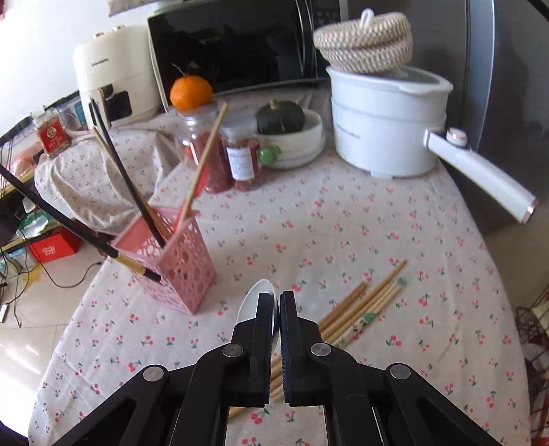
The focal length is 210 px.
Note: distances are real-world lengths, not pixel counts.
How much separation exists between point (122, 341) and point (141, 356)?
39 millimetres

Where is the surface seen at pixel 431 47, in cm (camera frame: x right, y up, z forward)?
(37.1, 43.6, 39.8)

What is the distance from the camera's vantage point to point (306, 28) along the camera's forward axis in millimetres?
458

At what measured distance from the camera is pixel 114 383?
0.684ft

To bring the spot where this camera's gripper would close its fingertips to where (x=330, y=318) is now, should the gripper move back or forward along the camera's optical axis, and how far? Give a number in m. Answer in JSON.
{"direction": "forward", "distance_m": 0.126}

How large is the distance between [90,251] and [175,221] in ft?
2.80

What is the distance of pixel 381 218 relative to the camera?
0.36m

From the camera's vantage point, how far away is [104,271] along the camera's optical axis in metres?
0.34

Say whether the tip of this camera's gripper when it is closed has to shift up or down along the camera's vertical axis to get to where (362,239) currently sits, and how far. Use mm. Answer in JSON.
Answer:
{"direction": "up", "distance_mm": 24}

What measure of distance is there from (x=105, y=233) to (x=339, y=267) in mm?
716

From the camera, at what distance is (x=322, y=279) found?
0.974 feet

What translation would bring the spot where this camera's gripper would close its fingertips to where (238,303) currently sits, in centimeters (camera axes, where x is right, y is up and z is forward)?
(-4.4, -4.8, 15.5)

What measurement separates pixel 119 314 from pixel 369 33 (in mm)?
524

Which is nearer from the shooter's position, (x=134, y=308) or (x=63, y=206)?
(x=134, y=308)

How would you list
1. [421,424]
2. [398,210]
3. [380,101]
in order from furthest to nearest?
[398,210] > [380,101] > [421,424]

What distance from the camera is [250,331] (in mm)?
92

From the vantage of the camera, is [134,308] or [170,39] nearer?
[134,308]

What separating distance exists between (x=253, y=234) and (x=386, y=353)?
237 mm

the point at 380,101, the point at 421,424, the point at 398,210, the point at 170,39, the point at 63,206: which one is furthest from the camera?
the point at 63,206

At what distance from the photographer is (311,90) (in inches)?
24.31

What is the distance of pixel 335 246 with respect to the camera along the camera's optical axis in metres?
0.33

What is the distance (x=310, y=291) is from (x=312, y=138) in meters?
0.28

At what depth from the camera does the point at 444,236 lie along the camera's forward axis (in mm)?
317

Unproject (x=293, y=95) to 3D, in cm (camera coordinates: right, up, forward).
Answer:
(4.6, 36.3, 61.3)

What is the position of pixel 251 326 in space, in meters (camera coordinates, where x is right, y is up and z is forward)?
(-0.010, -0.038, 0.096)

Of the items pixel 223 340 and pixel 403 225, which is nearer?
pixel 223 340

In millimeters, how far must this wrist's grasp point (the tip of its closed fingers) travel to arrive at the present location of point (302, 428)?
149
